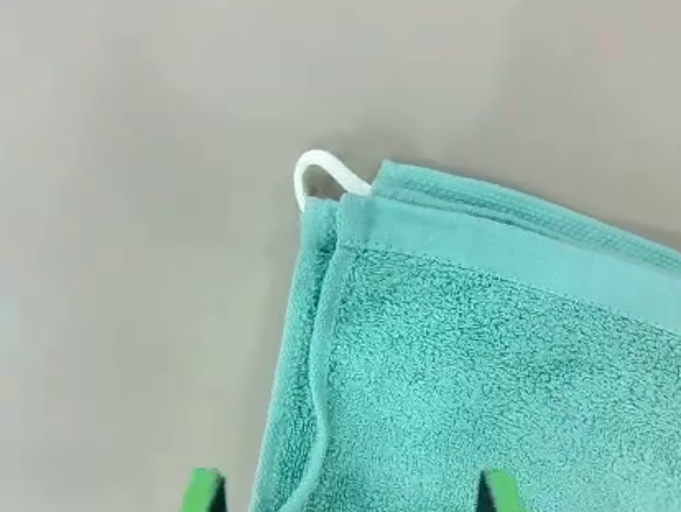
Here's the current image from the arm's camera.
Q1. How far away does point (377, 290) sit from the point where this was shot? Report lengths in centimeters. No need to be exact. Format: JSON
A1. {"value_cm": 20}

Q2. Say the depth of point (106, 33). Report lengths in centimeters. No need to be exact. Format: JSON
A2. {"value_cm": 22}

Q3. Is the distance from the camera to point (175, 58) greater than the distance to point (678, 372)? Format: JSON
A3. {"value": true}

Q4. Could you tell me how far apart point (377, 290) and point (678, 372) really are? Report lengths in centimeters. No need to be exact. Format: JSON
A4. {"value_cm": 11}

Q5. Range to point (537, 242)? Report lengths in centimeters. No need to be exact. Format: JSON
A5. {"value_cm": 18}

Q6. Is it more than 10 centimeters from the camera to point (423, 196)? Format: JSON
A6. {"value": true}

